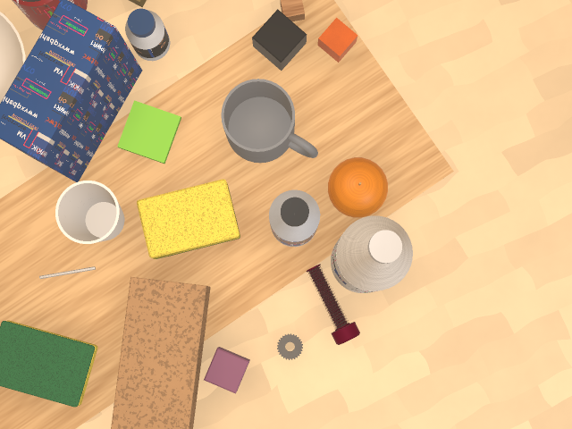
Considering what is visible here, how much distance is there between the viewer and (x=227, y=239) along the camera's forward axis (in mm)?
1226

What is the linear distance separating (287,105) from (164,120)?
15.1 centimetres

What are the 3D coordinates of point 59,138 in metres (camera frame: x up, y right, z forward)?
(0.079, -0.234, 1.098)

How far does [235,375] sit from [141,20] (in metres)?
0.41

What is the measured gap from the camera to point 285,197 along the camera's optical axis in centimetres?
114.1

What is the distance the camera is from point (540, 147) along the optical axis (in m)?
1.27

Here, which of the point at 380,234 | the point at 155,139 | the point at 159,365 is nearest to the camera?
the point at 380,234

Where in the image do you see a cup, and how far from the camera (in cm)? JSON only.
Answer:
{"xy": [88, 213], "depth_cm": 126.1}

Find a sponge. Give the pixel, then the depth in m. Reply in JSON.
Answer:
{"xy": [45, 363], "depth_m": 1.224}

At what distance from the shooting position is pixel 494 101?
127.7 centimetres

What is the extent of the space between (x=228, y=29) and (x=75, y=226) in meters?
0.30

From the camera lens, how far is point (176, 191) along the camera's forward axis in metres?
1.23

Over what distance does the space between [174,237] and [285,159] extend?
16.4 cm

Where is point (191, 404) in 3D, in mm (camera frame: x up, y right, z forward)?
(-211, -105, 1181)

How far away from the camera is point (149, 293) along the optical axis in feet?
3.91

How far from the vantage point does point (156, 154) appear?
4.139 feet

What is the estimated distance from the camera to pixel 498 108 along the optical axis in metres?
1.28

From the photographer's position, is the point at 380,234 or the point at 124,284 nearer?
the point at 380,234

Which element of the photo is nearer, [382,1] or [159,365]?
[159,365]
